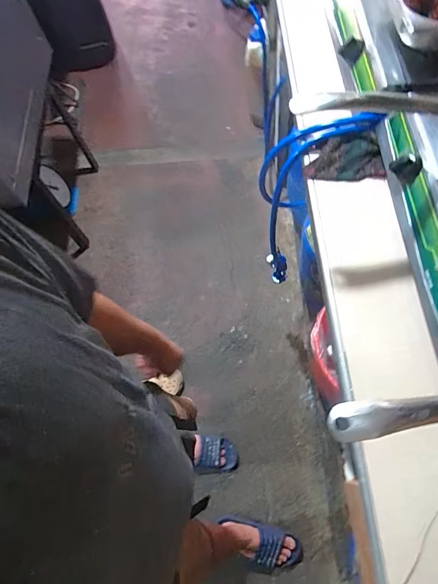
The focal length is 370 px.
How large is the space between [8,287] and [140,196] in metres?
1.768

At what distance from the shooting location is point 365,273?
0.652 meters

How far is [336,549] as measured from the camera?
1.107m

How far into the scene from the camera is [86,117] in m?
2.223

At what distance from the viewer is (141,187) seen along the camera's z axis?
77.50 inches

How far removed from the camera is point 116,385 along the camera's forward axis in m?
0.309

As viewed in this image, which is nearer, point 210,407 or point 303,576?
point 303,576

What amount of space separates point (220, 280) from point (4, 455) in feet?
4.902

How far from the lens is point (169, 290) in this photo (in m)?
1.677

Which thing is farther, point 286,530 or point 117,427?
point 286,530

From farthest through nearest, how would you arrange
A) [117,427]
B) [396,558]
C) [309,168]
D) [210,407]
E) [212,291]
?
1. [212,291]
2. [210,407]
3. [309,168]
4. [396,558]
5. [117,427]

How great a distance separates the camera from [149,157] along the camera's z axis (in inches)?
78.16

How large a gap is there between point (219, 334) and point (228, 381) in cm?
19.4

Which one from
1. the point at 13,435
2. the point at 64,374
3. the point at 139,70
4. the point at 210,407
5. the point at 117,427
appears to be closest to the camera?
the point at 13,435

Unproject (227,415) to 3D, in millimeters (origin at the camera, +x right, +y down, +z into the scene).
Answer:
(51, 479, 1409)

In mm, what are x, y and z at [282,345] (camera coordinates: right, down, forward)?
(273, 222, 1463)

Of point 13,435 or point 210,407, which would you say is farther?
point 210,407

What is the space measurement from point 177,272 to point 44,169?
76.4 cm

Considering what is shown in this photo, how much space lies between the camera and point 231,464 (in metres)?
1.303

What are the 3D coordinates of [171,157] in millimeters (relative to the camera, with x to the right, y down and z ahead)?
(-207, -664, 1984)

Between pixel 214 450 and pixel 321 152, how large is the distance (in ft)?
3.373

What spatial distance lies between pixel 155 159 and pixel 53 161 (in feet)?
1.621

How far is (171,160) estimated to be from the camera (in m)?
1.983
